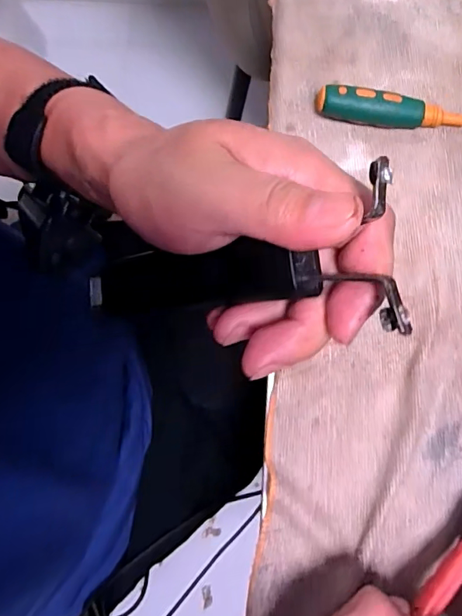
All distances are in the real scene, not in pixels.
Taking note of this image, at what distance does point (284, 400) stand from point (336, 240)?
0.217m

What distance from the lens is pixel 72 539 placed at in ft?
1.303

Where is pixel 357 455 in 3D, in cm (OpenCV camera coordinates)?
(9.2, 9.8, 34.4)

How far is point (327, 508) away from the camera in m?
0.338

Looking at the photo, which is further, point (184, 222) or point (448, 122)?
point (448, 122)

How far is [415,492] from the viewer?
332mm

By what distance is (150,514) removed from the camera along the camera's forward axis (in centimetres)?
54.5

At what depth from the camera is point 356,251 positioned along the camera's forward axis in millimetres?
161

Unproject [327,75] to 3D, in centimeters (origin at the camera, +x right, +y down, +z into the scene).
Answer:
(8.2, -19.8, 35.5)

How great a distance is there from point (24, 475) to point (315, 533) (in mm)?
183

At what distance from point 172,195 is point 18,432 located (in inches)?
8.29

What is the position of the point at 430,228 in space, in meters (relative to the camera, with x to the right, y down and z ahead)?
(0.158, -0.063, 0.340)

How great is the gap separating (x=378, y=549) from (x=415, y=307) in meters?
0.159

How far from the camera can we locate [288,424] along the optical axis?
1.140 feet

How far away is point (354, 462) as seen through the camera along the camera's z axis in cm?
34.4

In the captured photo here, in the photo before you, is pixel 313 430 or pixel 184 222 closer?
pixel 184 222

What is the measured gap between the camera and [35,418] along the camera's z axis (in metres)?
0.333

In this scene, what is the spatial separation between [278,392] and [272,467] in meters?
0.047

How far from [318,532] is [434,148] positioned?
289mm

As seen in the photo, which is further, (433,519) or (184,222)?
(433,519)

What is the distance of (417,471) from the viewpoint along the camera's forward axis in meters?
0.333
